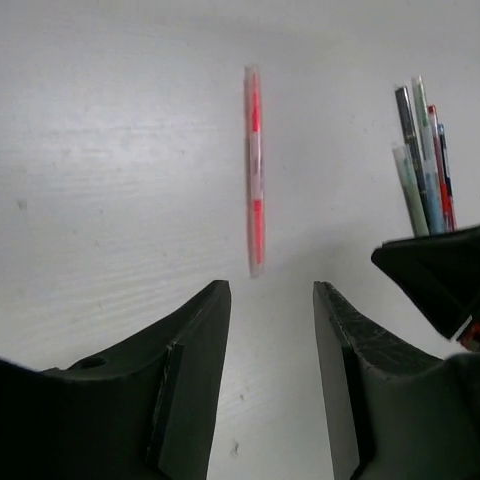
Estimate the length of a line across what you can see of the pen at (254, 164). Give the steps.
True span ≈ 15.5 cm
Edge pixels: (253, 65), (257, 275)
Span in pixels = √((257 - 253)² + (275 - 65)²) = 210 px
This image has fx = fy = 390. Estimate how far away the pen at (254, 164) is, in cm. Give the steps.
Distance from the camera = focal length · true span / span in pixels = 390 · 15.5 / 210 = 28.8 cm
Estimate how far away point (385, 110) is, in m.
0.372
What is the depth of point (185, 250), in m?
0.251
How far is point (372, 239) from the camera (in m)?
0.354
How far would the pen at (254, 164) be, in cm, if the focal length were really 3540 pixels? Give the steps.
Distance from the camera = focal length · true span / span in pixels = 3540 · 15.5 / 210 = 261.3 cm
